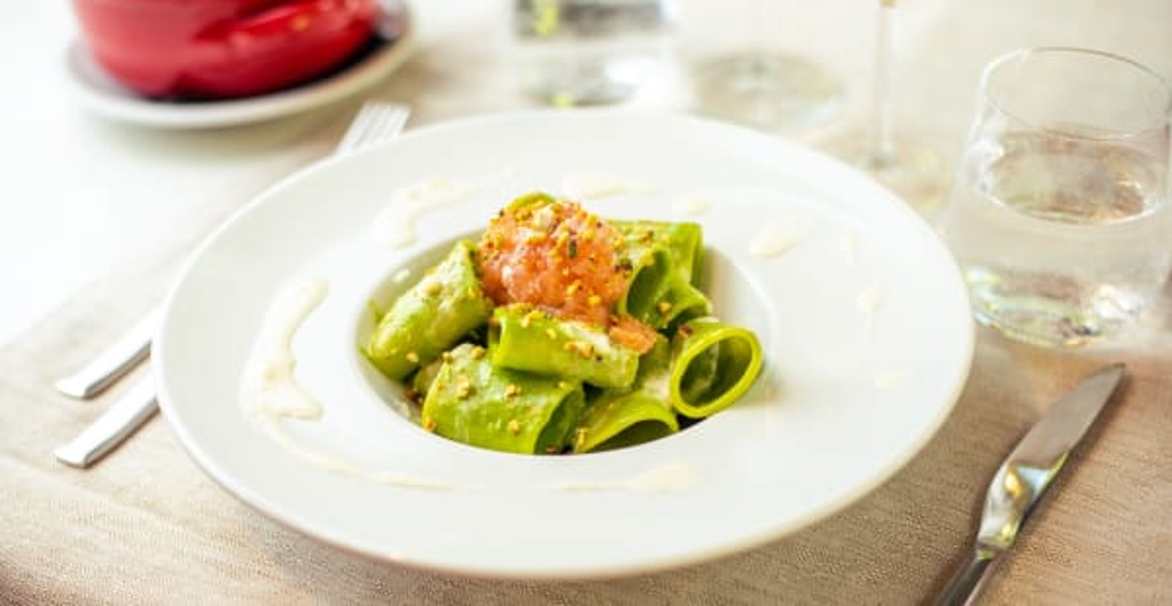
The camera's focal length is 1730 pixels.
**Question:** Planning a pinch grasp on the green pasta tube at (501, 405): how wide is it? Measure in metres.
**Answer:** approx. 0.027 metres

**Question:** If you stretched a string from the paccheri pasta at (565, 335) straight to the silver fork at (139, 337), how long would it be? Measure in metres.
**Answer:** approx. 0.180 metres

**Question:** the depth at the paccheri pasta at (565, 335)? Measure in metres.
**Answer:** approx. 0.586 metres

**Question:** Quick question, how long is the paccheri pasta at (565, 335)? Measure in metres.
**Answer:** approx. 0.135 metres

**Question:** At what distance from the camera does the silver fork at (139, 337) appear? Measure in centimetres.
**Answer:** approx. 66.0 centimetres

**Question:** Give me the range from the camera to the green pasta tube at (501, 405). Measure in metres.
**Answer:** approx. 0.580 metres

